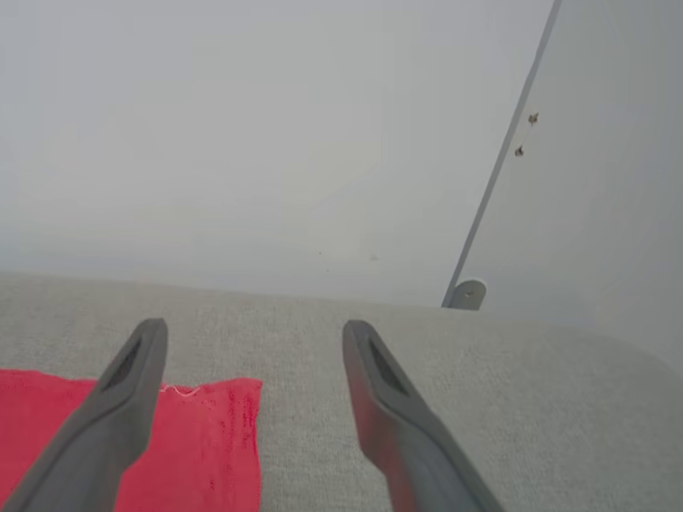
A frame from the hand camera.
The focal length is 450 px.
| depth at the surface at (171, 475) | 21 centimeters |
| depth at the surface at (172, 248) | 51 centimeters |
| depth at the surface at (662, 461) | 28 centimeters |
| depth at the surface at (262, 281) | 55 centimeters |
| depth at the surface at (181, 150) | 45 centimeters |
